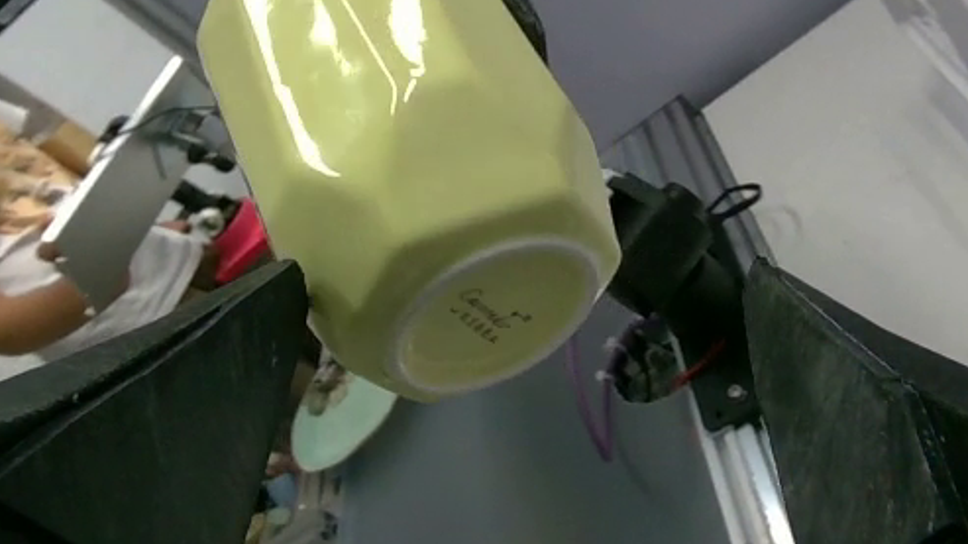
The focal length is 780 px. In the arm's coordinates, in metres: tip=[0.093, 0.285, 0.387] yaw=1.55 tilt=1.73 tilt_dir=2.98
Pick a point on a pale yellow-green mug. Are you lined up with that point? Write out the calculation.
Pale yellow-green mug: at (419, 156)
Spot straight below the gripper: (522, 278)
Error right in the image ≈ -0.001 m
Error up in the image ≈ 0.011 m
Image right, in the arm's axes = (cos(yaw), sin(yaw)) = (cos(1.55), sin(1.55)) = (0.021, 1.000)
Image up, in the arm's axes = (-sin(yaw), cos(yaw)) = (-1.000, 0.021)
Move = error right * image right + error up * image up = -0.001 * (0.021, 1.000) + 0.011 * (-1.000, 0.021) = (-0.011, -0.001) m
Goal = tip + move = (0.093, 0.285) + (-0.011, -0.001) = (0.082, 0.284) m
Distance to move = sqrt((-0.011)^2 + (-0.001)^2) = 0.011 m
Lined up (within 0.02 m)? 0.011 < 0.02, so yes
